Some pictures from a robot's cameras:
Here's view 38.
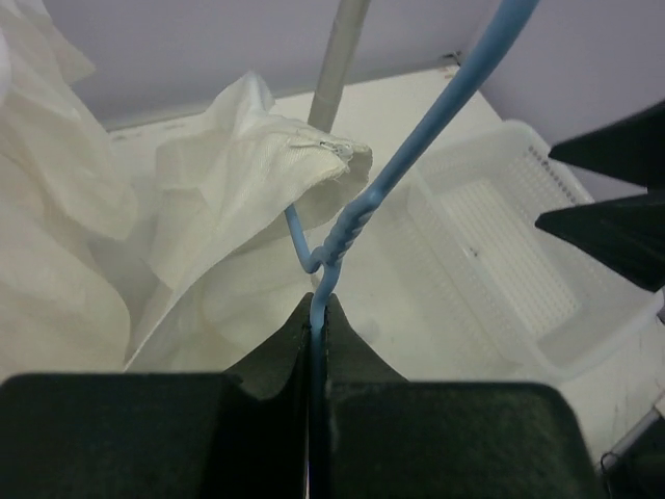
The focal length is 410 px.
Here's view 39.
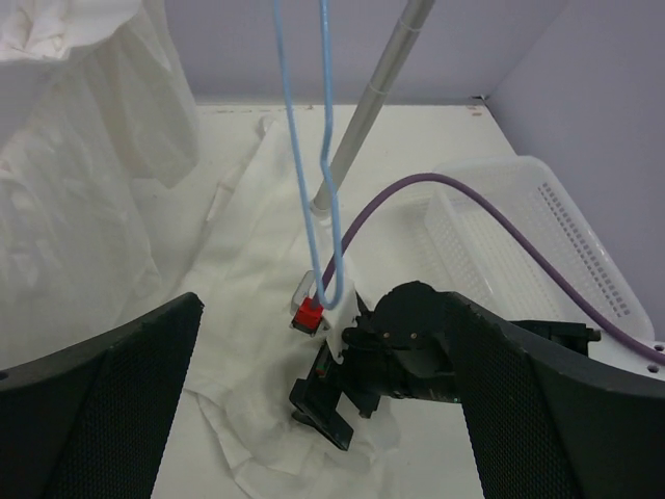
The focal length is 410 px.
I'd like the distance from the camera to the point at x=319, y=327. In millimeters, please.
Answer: Around 359 mm.
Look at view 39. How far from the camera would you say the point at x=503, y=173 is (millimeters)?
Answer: Around 680 mm.
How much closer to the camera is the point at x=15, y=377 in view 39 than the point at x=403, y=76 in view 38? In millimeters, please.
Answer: 708 mm.
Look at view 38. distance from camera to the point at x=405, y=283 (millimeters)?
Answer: Around 579 mm.
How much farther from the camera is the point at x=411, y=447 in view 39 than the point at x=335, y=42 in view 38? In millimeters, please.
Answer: 201 mm.
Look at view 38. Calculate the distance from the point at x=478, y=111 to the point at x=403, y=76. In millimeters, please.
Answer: Around 164 mm.
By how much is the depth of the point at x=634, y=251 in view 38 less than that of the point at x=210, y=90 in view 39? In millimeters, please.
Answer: 420 mm.
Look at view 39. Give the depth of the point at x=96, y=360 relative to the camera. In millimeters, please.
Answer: Around 86 mm.
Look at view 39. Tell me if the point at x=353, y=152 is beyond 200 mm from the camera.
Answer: Yep.
